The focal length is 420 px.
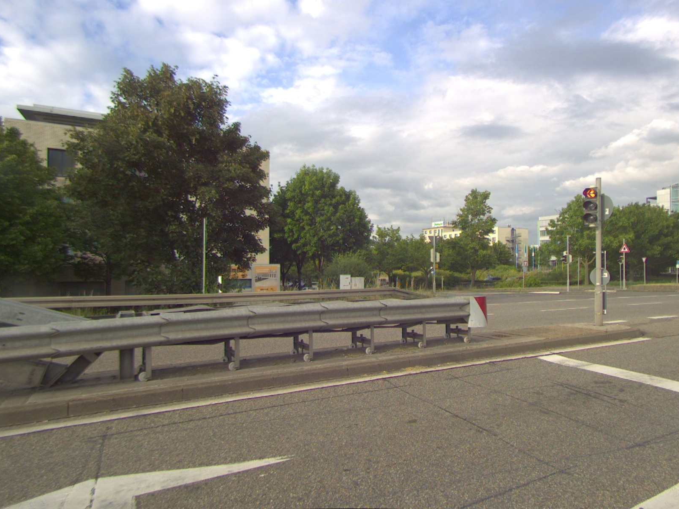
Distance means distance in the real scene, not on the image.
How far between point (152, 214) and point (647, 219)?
57194 mm

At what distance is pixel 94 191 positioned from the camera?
15653 mm

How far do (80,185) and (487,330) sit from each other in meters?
14.5

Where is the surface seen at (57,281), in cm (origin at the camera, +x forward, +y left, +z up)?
(3161, 2078, -194)

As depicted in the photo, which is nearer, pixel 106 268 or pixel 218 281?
pixel 218 281

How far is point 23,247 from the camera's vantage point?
2042 centimetres

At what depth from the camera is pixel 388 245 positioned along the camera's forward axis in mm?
73020

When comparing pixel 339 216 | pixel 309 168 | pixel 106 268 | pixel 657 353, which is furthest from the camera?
pixel 309 168

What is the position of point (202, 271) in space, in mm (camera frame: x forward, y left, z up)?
(17167, 5537, -673)

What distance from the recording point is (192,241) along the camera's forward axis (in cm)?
1651

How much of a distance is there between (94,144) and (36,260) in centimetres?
1038

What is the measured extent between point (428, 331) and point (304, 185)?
33.3 metres

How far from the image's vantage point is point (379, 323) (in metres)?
6.54

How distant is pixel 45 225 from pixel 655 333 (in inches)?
1020

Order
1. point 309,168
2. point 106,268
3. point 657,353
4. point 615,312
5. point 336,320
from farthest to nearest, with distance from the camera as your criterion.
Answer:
point 309,168
point 106,268
point 615,312
point 657,353
point 336,320

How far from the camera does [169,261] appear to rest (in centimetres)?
1690

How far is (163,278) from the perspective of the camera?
16.3 metres

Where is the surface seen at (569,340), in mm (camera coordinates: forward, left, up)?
(7657, -4309, -1546)

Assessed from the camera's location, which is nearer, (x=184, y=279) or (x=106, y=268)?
(x=184, y=279)

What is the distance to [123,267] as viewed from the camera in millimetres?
26767

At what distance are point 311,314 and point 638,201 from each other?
72970 mm

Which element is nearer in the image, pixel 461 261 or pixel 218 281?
pixel 218 281

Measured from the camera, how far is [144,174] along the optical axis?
51.3ft
